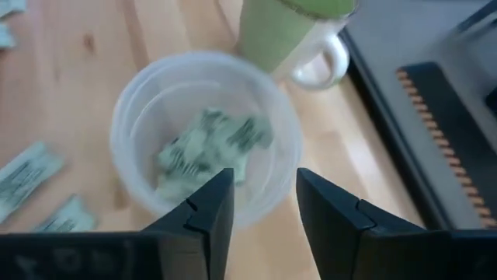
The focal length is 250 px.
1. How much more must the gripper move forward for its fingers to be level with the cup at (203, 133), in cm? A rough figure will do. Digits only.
8
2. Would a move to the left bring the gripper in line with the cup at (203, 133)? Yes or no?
yes
